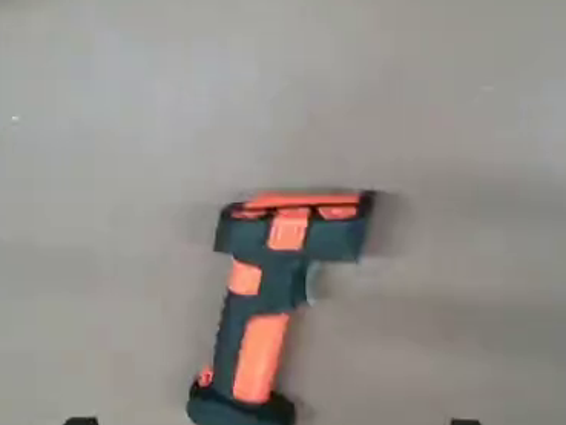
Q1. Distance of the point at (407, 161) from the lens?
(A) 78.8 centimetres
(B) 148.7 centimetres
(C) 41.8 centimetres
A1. (C)

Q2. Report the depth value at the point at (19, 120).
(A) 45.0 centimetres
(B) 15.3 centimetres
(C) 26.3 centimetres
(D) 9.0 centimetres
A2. (A)

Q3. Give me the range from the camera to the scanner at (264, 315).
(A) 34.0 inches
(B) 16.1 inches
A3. (B)

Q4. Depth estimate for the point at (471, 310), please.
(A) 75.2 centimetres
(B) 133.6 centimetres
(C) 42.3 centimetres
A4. (C)

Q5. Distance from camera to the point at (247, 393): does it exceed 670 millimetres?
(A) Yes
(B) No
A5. (B)

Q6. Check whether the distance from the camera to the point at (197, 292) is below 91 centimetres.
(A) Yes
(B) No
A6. (A)

